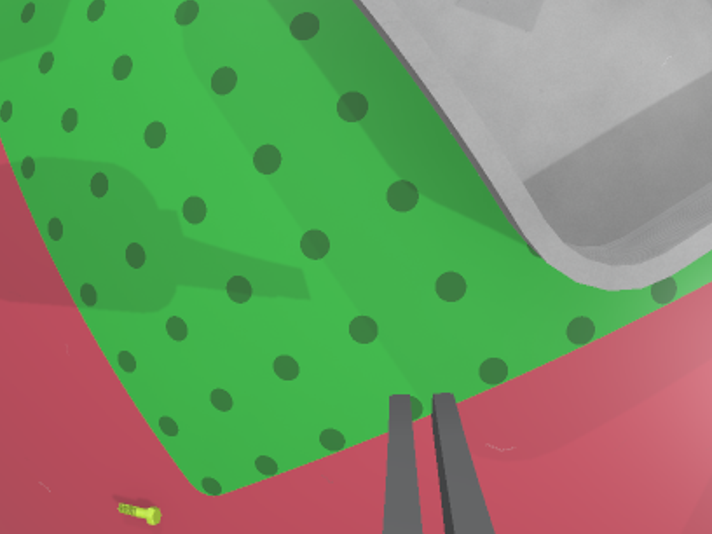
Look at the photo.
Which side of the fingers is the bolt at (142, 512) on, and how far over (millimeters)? 145 mm to the left
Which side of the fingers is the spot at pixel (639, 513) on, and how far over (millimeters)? 111 mm to the right
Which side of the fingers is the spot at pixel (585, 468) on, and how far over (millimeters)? 77 mm to the right
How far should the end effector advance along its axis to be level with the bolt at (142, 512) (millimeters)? Roughly 38 mm
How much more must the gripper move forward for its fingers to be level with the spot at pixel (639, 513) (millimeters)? Roughly 11 mm
